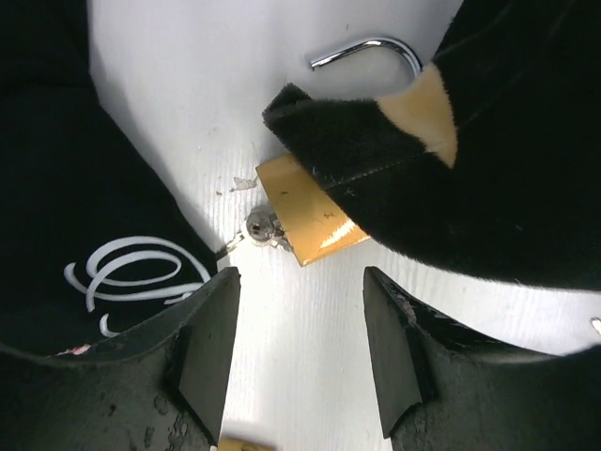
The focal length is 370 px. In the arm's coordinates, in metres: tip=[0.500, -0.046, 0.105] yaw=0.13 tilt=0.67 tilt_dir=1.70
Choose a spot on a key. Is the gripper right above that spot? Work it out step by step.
Key: at (260, 228)
Where the gripper would land: (301, 233)
Error right in the image ≈ -0.025 m
Error up in the image ≈ 0.001 m
Image right, in the arm's axes = (cos(yaw), sin(yaw)) = (cos(0.13), sin(0.13)) = (0.992, 0.130)
Image up, in the arm's axes = (-sin(yaw), cos(yaw)) = (-0.130, 0.992)
Move = error right * image right + error up * image up = -0.025 * (0.992, 0.130) + 0.001 * (-0.130, 0.992) = (-0.025, -0.002) m
Goal = tip + move = (0.500, -0.046) + (-0.025, -0.002) = (0.475, -0.048) m
Length of the move = sqrt((-0.025)^2 + (-0.002)^2) = 0.025 m
Lined up (within 0.02 m)? 0.025 >= 0.02, so no
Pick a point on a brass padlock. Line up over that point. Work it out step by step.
Brass padlock: at (310, 221)
Where the gripper would land: (301, 233)
Error right in the image ≈ 0.005 m
Error up in the image ≈ 0.007 m
Image right, in the arm's axes = (cos(yaw), sin(yaw)) = (cos(0.13), sin(0.13)) = (0.992, 0.130)
Image up, in the arm's axes = (-sin(yaw), cos(yaw)) = (-0.130, 0.992)
Move = error right * image right + error up * image up = 0.005 * (0.992, 0.130) + 0.007 * (-0.130, 0.992) = (0.004, 0.008) m
Goal = tip + move = (0.500, -0.046) + (0.004, 0.008) = (0.504, -0.038) m
Length of the move = sqrt(0.004^2 + 0.008^2) = 0.009 m
Already lined up (within 0.02 m)? 0.009 < 0.02, so yes
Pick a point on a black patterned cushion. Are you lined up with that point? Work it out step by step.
Black patterned cushion: at (488, 160)
Where the gripper would land: (301, 233)
Error right in the image ≈ 0.080 m
Error up in the image ≈ 0.044 m
Image right, in the arm's axes = (cos(yaw), sin(yaw)) = (cos(0.13), sin(0.13)) = (0.992, 0.130)
Image up, in the arm's axes = (-sin(yaw), cos(yaw)) = (-0.130, 0.992)
Move = error right * image right + error up * image up = 0.080 * (0.992, 0.130) + 0.044 * (-0.130, 0.992) = (0.074, 0.054) m
Goal = tip + move = (0.500, -0.046) + (0.074, 0.054) = (0.574, 0.008) m
Length of the move = sqrt(0.074^2 + 0.054^2) = 0.092 m
Lined up (within 0.02 m)? 0.092 >= 0.02, so no
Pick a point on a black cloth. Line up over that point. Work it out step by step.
Black cloth: at (56, 188)
Where the gripper would land: (301, 233)
Error right in the image ≈ -0.119 m
Error up in the image ≈ 0.032 m
Image right, in the arm's axes = (cos(yaw), sin(yaw)) = (cos(0.13), sin(0.13)) = (0.992, 0.130)
Image up, in the arm's axes = (-sin(yaw), cos(yaw)) = (-0.130, 0.992)
Move = error right * image right + error up * image up = -0.119 * (0.992, 0.130) + 0.032 * (-0.130, 0.992) = (-0.122, 0.016) m
Goal = tip + move = (0.500, -0.046) + (-0.122, 0.016) = (0.378, -0.030) m
Length of the move = sqrt((-0.122)^2 + 0.016^2) = 0.123 m
Already lined up (within 0.02 m)? 0.123 >= 0.02, so no
